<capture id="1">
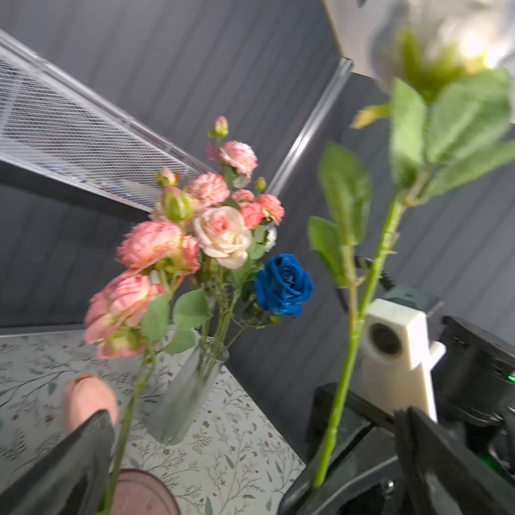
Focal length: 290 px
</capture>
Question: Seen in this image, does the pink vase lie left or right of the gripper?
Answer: Left.

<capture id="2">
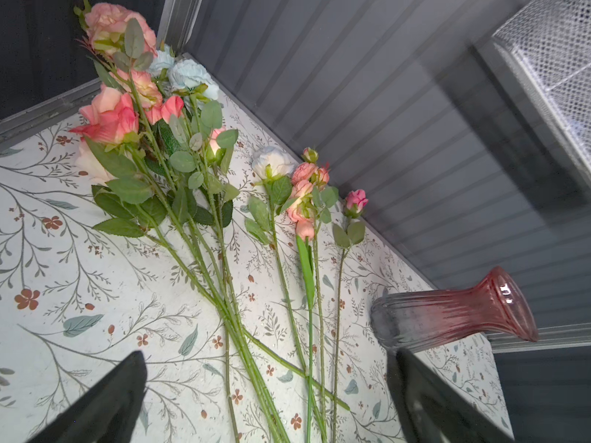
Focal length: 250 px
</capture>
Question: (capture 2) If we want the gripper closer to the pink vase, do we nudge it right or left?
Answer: Right.

